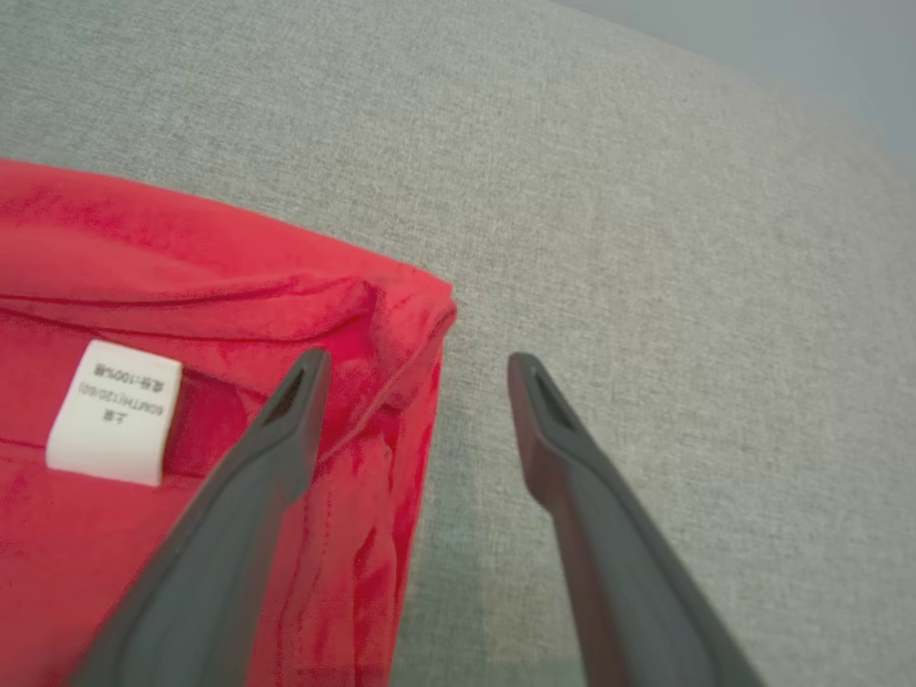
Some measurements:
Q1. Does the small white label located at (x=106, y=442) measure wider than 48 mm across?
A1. nope

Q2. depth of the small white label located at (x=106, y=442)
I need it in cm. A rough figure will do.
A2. 10 cm

